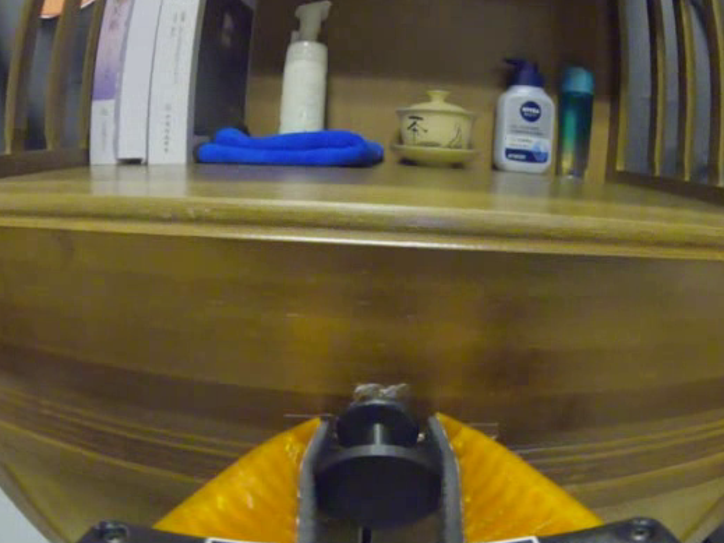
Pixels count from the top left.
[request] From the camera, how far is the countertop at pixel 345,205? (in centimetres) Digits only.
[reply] 14.3
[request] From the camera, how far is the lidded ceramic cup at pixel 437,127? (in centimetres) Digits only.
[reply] 38.0
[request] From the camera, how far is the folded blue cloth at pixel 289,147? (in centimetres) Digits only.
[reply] 32.9
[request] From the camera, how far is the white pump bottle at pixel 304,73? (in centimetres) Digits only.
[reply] 39.6
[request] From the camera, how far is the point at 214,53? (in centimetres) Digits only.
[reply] 33.4
